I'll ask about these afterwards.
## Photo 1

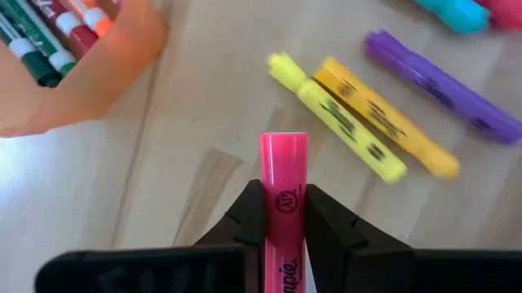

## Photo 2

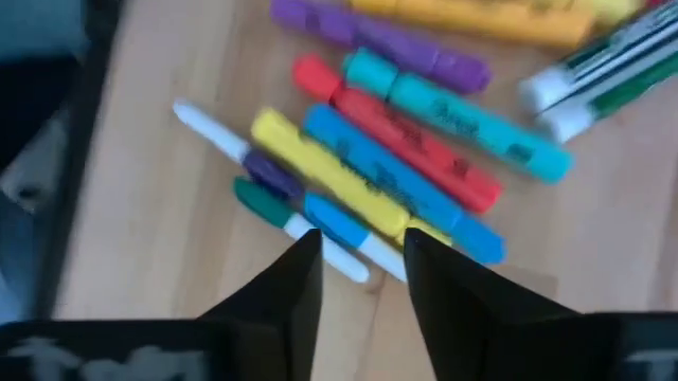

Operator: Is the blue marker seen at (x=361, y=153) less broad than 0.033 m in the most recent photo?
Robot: Yep.
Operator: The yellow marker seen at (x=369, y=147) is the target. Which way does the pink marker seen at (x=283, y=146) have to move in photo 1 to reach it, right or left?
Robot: Right.
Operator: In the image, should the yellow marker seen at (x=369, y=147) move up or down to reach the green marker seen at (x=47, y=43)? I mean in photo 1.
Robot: Up.
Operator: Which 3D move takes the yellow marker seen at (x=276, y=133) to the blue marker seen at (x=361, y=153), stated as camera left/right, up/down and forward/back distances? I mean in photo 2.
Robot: Right by 0.044 m, down by 0.011 m and back by 0.008 m.
